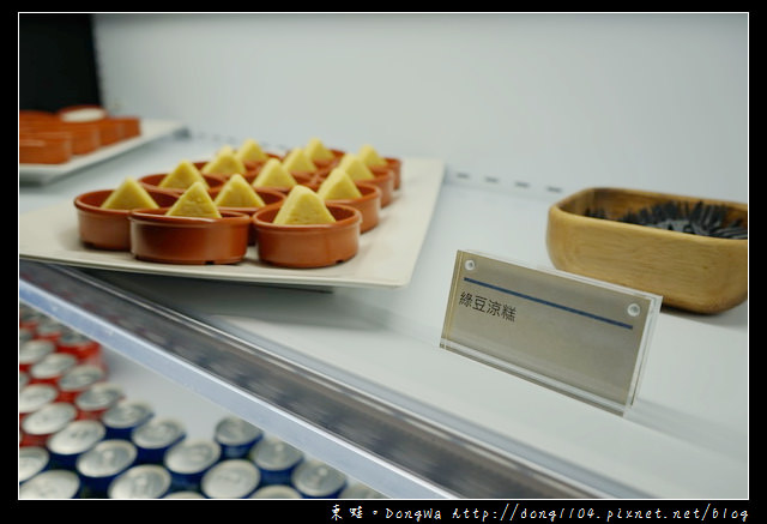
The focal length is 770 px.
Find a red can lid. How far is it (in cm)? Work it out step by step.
Pixel: (52, 366)
Edges: (29, 374), (76, 359)
Apparent size = √((76 - 29)² + (374 - 359)²) = 49 px
Physical size ≈ 5.9 cm
Distance from the camera = focal length · physical size / apparent size = 770 · 5.9 / 49 = 92.7 cm
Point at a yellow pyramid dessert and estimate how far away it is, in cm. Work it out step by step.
Pixel: (303, 209)
Edges: (279, 209), (332, 215)
Apparent size = √((332 - 279)² + (215 - 209)²) = 53 px
Physical size ≈ 4.3 cm
Distance from the camera = focal length · physical size / apparent size = 770 · 4.3 / 53 = 62.5 cm
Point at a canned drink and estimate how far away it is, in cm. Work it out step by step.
Pixel: (140, 483)
Edges: (108, 489), (169, 477)
Apparent size = √((169 - 108)² + (489 - 477)²) = 62 px
Physical size ≈ 6.2 cm
Distance from the camera = focal length · physical size / apparent size = 770 · 6.2 / 62 = 77.0 cm
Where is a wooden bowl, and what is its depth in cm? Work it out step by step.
Pixel: (650, 251)
Edges: (549, 220), (746, 279)
Apparent size = √((746 - 549)² + (279 - 220)²) = 206 px
Physical size ≈ 15.7 cm
Distance from the camera = focal length · physical size / apparent size = 770 · 15.7 / 206 = 58.7 cm
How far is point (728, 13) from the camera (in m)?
0.764
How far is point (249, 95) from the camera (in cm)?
123.2
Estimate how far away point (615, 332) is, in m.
0.465
